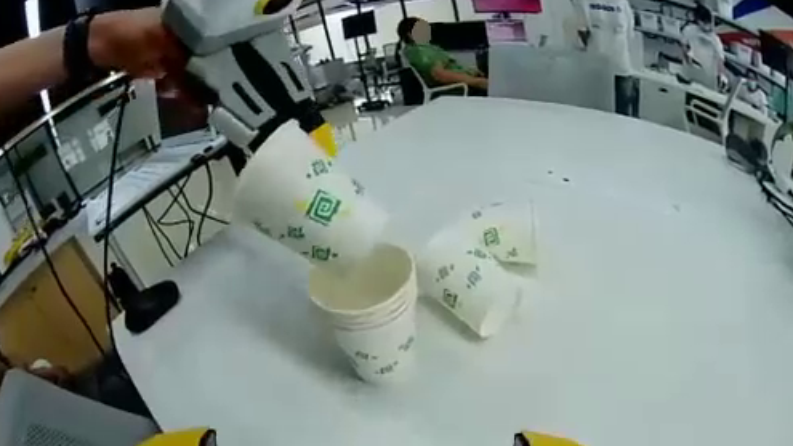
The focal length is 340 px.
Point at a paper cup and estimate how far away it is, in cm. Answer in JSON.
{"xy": [458, 273], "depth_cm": 27.1}
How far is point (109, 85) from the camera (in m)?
3.842
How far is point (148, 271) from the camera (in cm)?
170.5
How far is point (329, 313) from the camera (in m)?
0.206
